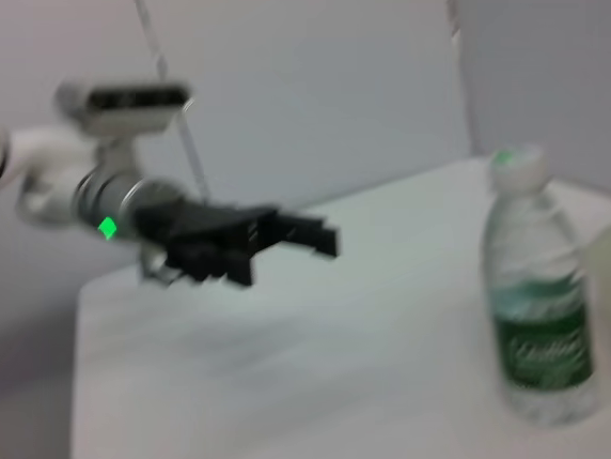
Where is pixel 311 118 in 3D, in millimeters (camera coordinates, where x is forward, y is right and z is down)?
(893, 8, -154)

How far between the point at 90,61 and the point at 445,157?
507 millimetres

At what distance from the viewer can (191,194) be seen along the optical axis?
2.884 feet

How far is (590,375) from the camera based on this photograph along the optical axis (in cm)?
40.3

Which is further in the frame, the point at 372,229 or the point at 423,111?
the point at 423,111

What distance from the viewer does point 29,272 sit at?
0.848 metres

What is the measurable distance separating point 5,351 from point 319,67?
563 millimetres

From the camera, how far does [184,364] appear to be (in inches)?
23.22

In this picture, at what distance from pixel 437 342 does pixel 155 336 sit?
0.287 m

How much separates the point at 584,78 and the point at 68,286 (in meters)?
0.680

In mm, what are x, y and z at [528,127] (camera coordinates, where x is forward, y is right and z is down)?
(825, 284, -129)

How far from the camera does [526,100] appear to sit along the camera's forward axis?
807 millimetres

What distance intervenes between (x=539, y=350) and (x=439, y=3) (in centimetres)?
63.2

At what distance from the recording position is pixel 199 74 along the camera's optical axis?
33.02 inches

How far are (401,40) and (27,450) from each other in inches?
30.56

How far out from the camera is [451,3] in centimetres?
89.2

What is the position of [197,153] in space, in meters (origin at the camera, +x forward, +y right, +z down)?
(0.866, -0.145, -0.101)

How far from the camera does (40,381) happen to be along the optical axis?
2.945 ft

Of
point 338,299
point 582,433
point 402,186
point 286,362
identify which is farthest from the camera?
point 402,186

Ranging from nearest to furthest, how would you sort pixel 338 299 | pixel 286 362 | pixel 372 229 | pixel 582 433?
pixel 582 433 < pixel 286 362 < pixel 338 299 < pixel 372 229

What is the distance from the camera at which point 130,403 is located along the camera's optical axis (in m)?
0.548

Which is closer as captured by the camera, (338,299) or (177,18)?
(338,299)

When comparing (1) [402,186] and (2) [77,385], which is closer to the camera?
(2) [77,385]
